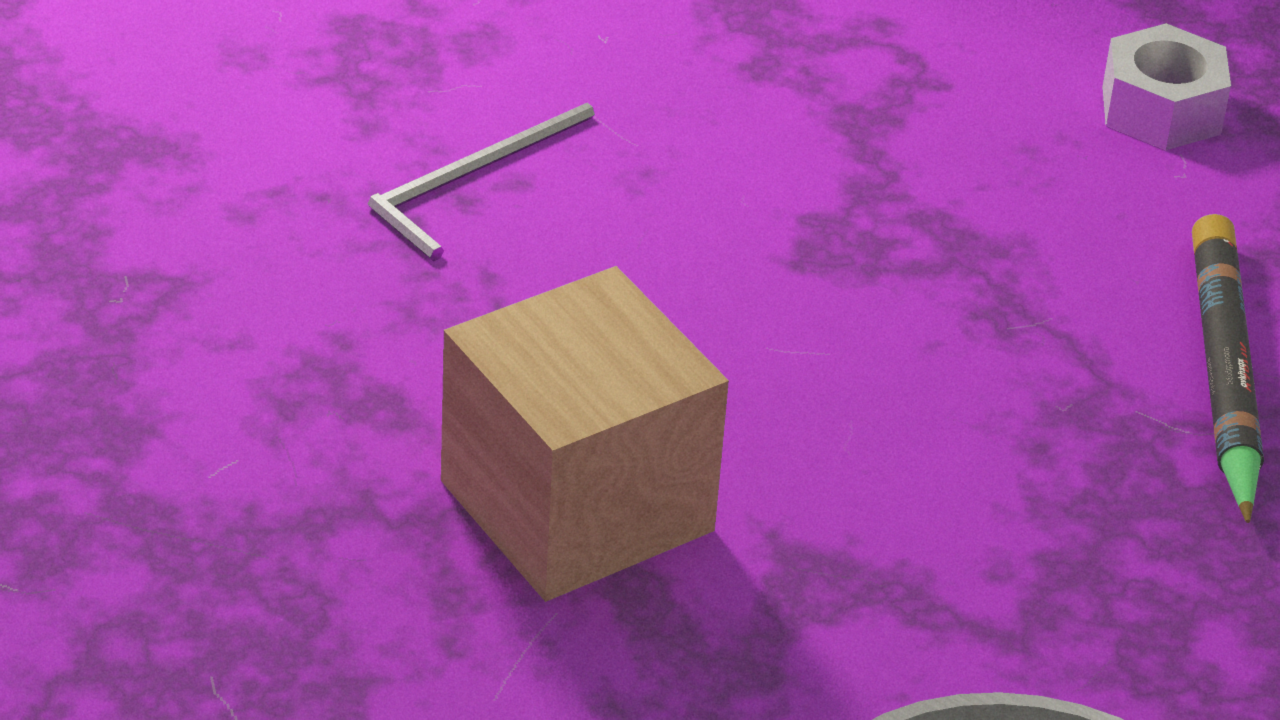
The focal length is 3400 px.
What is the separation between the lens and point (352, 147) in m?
0.919

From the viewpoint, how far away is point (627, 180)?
36.00 inches

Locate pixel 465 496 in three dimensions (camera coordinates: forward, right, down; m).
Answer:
(0.811, -0.042, 0.033)

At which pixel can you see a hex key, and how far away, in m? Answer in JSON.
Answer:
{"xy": [463, 169], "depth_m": 0.909}

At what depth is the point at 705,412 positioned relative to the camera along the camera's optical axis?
78.4 cm

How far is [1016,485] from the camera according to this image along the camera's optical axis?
83.1 centimetres

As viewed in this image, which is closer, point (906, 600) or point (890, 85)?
point (906, 600)

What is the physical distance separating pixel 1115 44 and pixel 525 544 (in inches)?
10.13

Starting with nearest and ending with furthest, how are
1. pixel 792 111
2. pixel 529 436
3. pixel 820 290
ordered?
pixel 529 436
pixel 820 290
pixel 792 111

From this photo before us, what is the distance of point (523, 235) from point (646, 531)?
0.125 metres

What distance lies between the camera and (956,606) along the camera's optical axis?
798 mm

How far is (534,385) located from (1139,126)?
239 millimetres

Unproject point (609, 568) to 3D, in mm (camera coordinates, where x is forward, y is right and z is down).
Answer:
(798, -7, 49)

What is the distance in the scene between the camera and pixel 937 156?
93.0 centimetres

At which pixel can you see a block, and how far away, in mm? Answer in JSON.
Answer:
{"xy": [581, 431], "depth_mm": 766}

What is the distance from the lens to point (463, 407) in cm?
79.5

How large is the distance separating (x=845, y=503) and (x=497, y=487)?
0.088 meters

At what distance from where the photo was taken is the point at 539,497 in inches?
30.51

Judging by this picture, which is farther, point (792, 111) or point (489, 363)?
point (792, 111)
